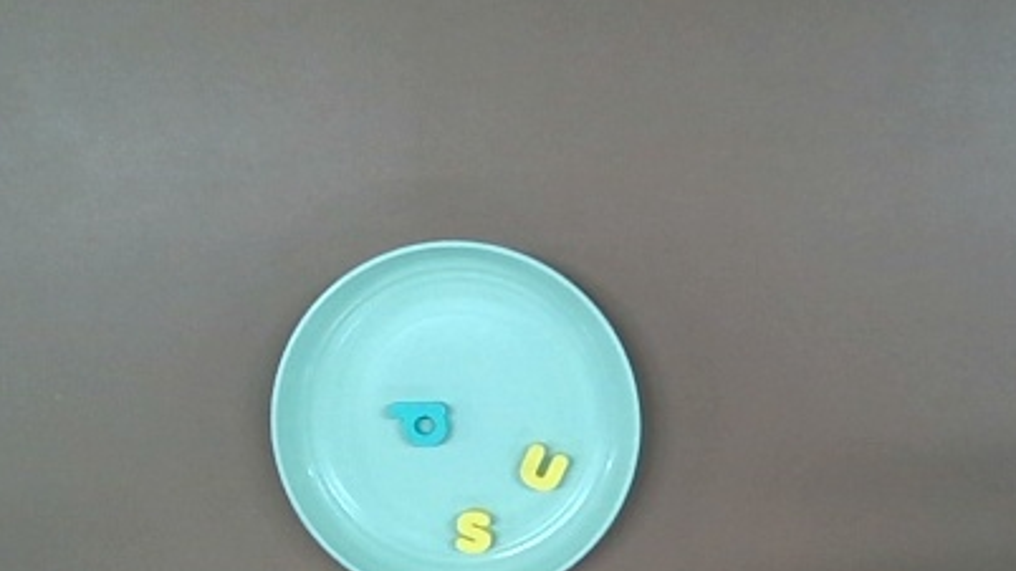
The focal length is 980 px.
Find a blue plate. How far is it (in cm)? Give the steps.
Pixel: (446, 360)
Endpoints: (327, 294), (585, 552)
Apparent size = √((585 − 327)² + (552 − 294)²) = 365 px
Physical size ≈ 19.8 cm
Distance = focal length × physical size / apparent size = 980 × 19.8 / 365 = 53.2 cm
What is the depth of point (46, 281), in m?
0.542
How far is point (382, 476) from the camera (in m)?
0.552
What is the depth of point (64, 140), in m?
0.531
